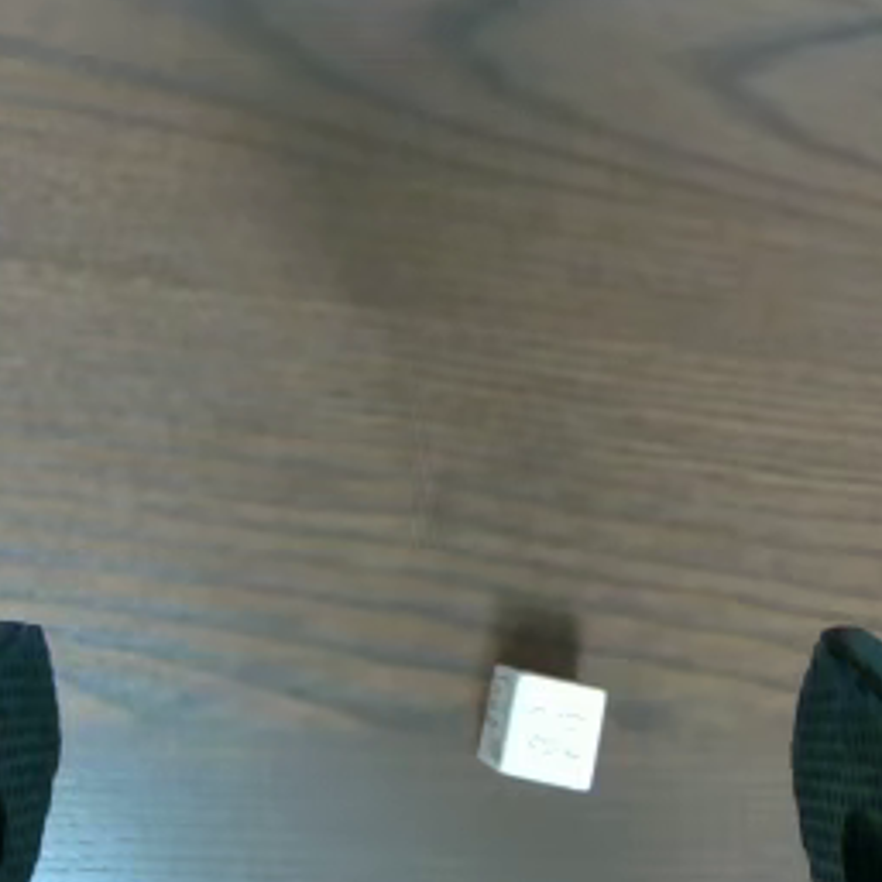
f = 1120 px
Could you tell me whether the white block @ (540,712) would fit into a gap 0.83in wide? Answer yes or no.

No

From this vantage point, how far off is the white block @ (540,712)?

Approx. 13.7in

